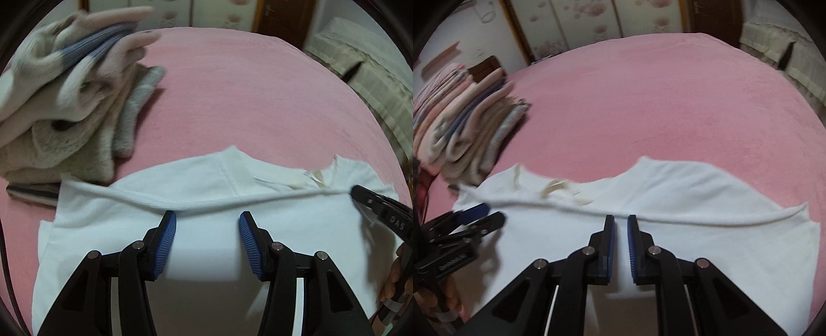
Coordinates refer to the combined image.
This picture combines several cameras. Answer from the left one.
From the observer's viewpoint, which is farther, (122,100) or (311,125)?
(311,125)

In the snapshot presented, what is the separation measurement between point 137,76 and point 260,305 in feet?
0.98

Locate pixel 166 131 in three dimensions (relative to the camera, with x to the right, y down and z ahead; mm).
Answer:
(-47, -53, 181)

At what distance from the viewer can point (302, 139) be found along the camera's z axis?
19.1 centimetres

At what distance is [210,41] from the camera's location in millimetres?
476

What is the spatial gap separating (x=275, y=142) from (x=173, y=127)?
129 mm

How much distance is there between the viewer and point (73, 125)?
0.09 m

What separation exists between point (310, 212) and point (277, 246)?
0.273ft

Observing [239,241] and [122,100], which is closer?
[239,241]

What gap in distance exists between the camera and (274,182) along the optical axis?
5.42 inches

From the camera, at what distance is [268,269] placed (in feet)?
0.20

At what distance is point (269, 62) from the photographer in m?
0.36

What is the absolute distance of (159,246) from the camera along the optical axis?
3.06 inches

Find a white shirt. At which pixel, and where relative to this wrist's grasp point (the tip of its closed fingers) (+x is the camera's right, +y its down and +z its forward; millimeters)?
[207, 227], offset (1, 5, -15)

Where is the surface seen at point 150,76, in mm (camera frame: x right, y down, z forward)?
(-82, -145, 190)

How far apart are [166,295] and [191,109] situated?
21.4 cm

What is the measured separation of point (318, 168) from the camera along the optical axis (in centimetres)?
16.7

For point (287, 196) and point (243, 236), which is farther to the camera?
point (287, 196)
